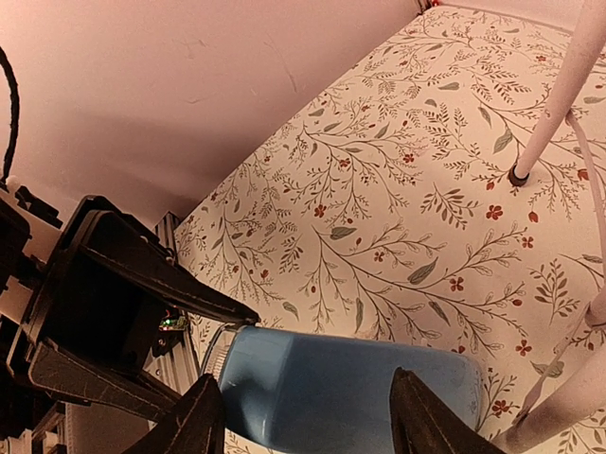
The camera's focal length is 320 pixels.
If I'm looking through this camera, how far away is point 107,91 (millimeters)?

Depth: 455 millimeters.

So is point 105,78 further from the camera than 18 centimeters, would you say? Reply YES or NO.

YES

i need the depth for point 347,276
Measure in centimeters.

About 31.0 centimeters from the camera.

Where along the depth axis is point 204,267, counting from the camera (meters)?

About 0.448 meters from the camera.

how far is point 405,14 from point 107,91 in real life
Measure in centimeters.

The distance is about 55.5 centimeters.

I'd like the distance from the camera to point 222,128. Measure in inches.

23.7 inches or so.

